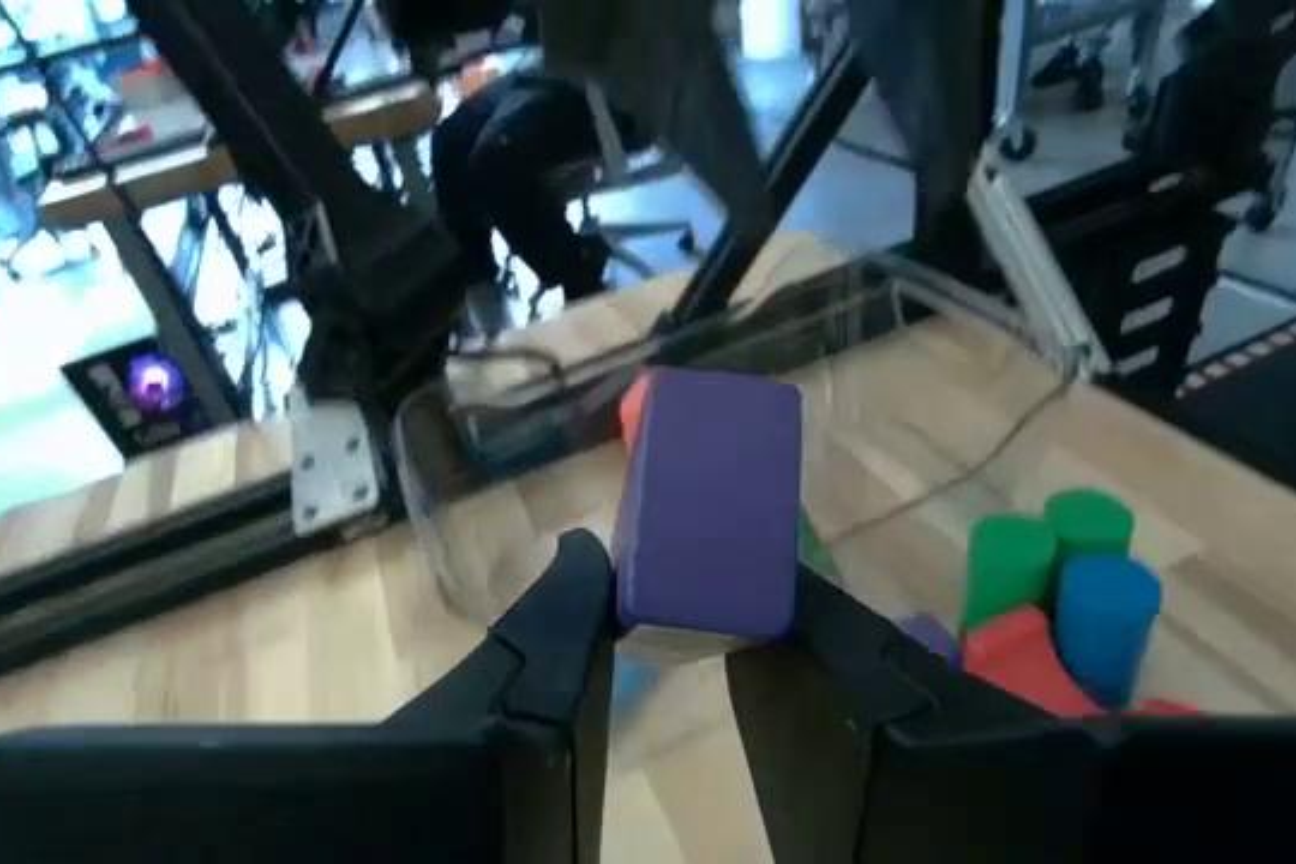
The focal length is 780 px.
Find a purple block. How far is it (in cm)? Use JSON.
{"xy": [714, 476], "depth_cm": 7.2}
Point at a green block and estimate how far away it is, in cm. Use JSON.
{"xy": [1011, 543], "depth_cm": 28.5}
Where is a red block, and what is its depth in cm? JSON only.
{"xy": [1006, 649], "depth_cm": 27.5}
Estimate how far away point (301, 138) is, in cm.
37.3
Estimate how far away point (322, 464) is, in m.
0.482
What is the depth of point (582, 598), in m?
0.083
